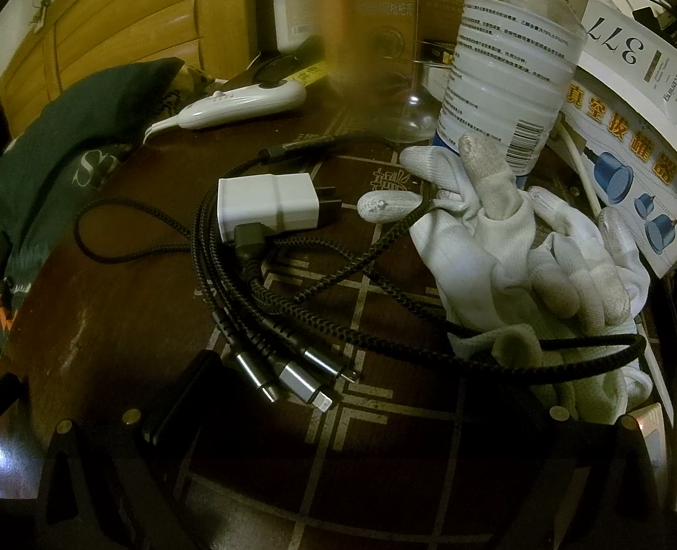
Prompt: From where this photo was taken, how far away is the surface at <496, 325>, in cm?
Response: Maybe 12.2 cm.

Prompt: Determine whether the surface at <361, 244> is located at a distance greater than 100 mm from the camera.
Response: yes

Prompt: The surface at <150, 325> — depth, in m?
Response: It's 0.146 m away.

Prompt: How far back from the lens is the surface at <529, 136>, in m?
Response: It's about 0.137 m away.

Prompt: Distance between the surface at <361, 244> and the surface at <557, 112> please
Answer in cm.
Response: Around 16.1 cm, point to point.

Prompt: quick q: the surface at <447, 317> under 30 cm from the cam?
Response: yes

